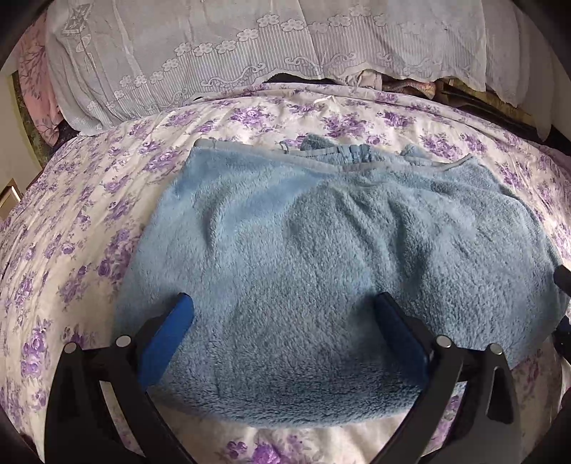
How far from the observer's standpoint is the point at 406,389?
73mm

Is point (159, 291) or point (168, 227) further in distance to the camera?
point (168, 227)

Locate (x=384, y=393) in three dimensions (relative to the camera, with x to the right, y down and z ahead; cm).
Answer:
(4.8, 7.4, 7.4)

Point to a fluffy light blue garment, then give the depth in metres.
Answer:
(321, 250), 0.128 metres

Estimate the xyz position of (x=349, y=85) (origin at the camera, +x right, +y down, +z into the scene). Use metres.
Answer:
(0.163, -0.365, 0.431)

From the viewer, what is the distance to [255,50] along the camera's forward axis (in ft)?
1.321

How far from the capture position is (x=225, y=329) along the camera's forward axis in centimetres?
10.1

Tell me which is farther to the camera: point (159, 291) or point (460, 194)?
point (460, 194)

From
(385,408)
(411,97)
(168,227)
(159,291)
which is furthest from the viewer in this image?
(411,97)

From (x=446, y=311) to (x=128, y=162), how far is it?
0.428 m

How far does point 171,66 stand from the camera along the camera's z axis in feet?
1.363

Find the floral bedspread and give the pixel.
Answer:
[71, 232]

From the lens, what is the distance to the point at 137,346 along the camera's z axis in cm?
6.2

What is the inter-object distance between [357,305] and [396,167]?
13.4cm

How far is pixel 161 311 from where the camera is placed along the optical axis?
104mm

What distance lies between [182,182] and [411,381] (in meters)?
0.191

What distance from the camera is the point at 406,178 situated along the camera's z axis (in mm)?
162

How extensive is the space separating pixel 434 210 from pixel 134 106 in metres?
0.798

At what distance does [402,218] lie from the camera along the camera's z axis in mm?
128
